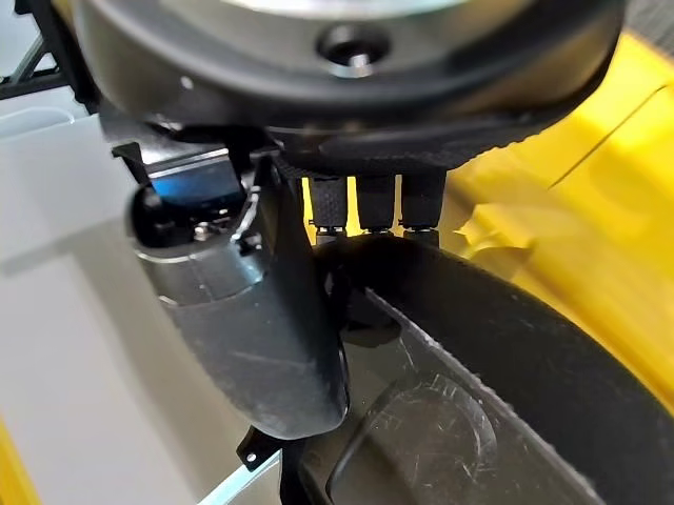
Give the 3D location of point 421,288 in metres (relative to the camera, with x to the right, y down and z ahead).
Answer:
(0.021, 0.007, 0.078)

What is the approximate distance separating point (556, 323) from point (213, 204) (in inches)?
3.22

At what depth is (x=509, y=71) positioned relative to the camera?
0.048 m

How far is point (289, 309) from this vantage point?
70mm

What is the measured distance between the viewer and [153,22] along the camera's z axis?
0.043 meters

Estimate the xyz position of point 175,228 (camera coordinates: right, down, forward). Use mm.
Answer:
(-33, -7, 65)

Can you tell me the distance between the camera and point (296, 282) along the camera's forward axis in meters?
0.071

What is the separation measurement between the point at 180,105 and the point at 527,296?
85 millimetres

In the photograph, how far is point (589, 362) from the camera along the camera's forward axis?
6.9 centimetres

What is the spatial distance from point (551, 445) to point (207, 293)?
0.237 feet

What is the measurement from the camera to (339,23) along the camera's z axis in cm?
4.6

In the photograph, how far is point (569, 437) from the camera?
61 mm

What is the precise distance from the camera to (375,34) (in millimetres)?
47

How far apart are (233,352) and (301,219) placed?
0.114 ft

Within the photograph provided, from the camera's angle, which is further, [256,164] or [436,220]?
[436,220]

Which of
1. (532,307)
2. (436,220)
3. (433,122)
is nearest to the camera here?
(433,122)

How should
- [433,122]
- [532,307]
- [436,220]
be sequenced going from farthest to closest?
1. [436,220]
2. [532,307]
3. [433,122]

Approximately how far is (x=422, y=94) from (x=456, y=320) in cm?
4.9

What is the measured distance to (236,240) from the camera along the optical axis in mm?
58

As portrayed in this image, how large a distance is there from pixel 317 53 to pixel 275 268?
0.126ft

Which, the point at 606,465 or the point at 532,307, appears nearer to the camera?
the point at 606,465

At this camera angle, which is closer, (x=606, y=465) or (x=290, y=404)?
(x=606, y=465)

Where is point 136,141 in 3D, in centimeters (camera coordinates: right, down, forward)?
(-3.6, -2.2, 5.8)
